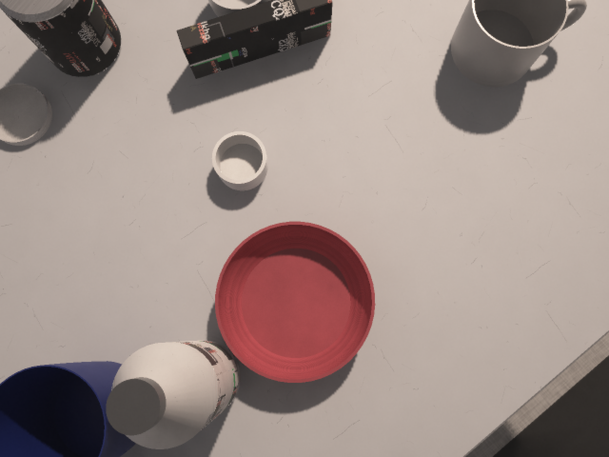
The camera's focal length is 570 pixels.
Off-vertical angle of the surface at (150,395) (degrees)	89
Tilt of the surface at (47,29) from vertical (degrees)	0
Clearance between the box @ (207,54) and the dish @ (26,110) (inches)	5.7
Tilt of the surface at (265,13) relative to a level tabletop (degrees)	0
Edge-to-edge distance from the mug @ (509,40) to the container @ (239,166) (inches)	8.2
